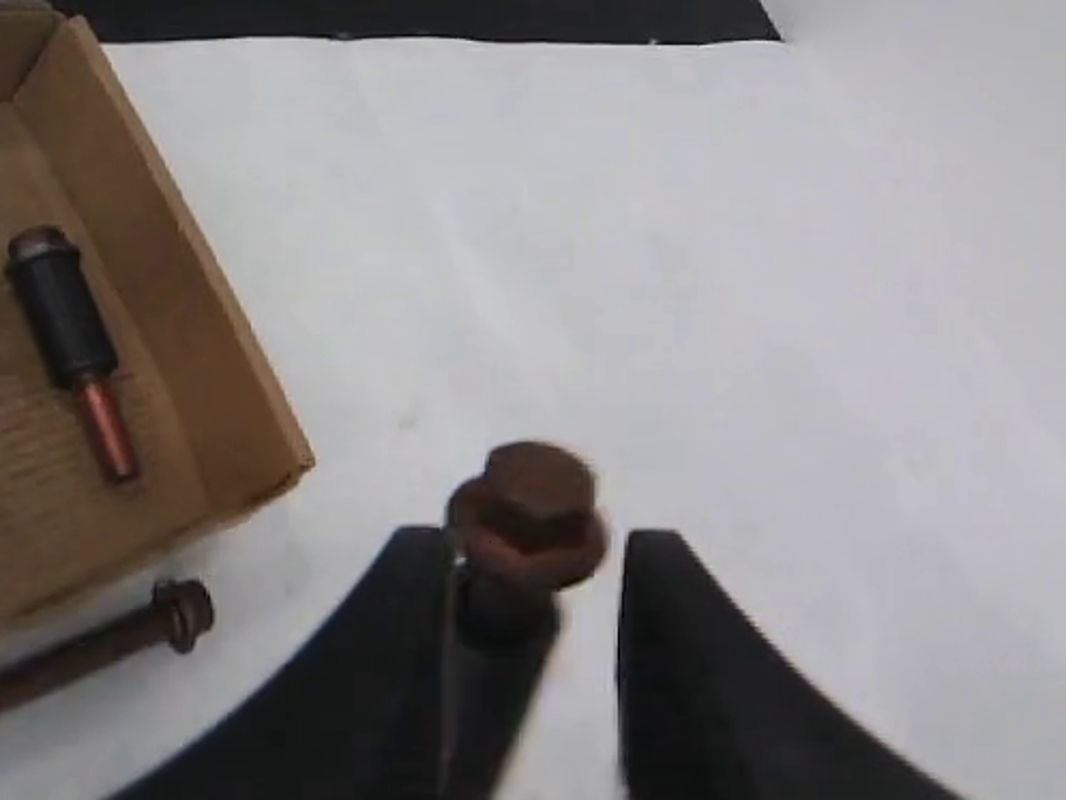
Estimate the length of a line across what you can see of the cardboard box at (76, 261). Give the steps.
Physical size ~ 16.2 cm
Edges: (76, 20), (76, 595)
Size in the image = 595 - 20 = 575 px
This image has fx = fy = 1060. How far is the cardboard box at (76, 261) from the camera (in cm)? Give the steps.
Depth = focal length * physical size / size in the image = 1060 * 16.2 / 575 = 29.9 cm
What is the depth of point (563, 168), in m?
0.49
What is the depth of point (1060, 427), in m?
0.65
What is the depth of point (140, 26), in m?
0.38
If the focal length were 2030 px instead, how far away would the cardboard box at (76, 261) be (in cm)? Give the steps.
Depth = focal length * physical size / size in the image = 2030 * 16.2 / 575 = 57.2 cm
